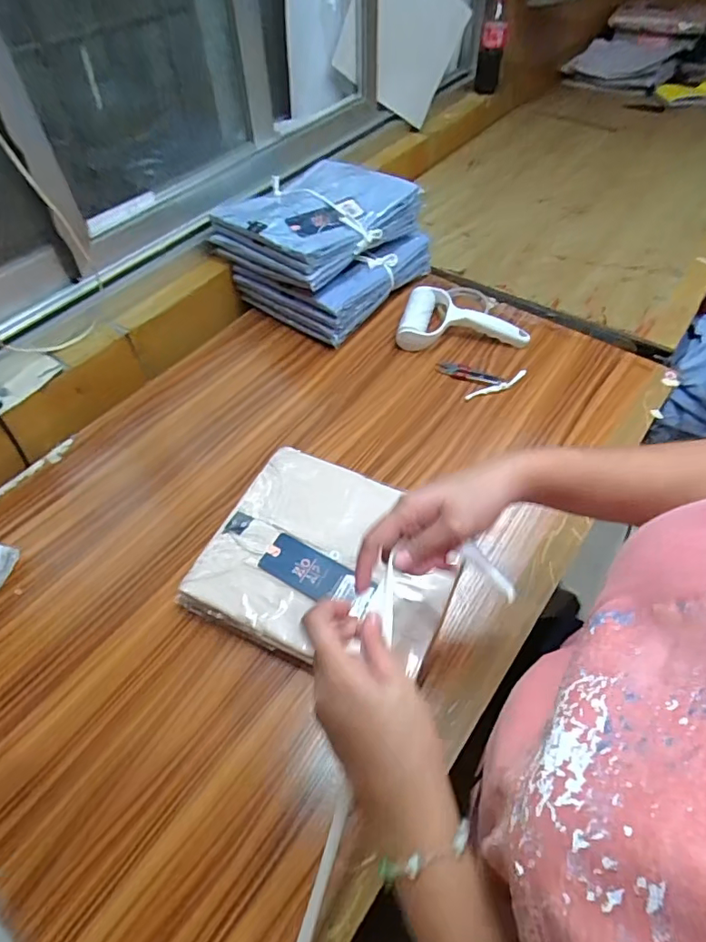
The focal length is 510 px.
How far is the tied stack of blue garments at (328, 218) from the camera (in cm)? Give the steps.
Opposite edges: (244, 258), (414, 182)
True size ≈ 28.4 cm
Size in the image = √((414 - 244)² + (258 - 182)²) = 186 px
Depth = focal length · true size / size in the image = 510 · 28.4 / 186 = 77.9 cm
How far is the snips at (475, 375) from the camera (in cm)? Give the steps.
Opposite edges: (438, 366), (502, 382)
True size ≈ 9.4 cm
Size in the image = √((502 - 438)² + (382 - 366)²) = 66 px
Depth = focal length · true size / size in the image = 510 · 9.4 / 66 = 72.6 cm
